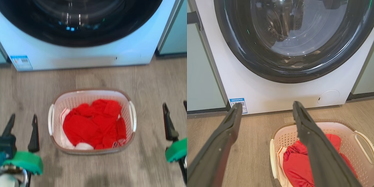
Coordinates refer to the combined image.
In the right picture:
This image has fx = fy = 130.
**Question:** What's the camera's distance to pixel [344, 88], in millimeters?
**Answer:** 632 mm

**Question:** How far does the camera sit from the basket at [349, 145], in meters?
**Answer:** 0.458 m

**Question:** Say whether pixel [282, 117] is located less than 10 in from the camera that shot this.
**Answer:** no

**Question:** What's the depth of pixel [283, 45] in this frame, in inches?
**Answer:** 17.6 in

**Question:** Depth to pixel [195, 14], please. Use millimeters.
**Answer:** 333 mm

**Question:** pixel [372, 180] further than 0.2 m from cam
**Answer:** yes

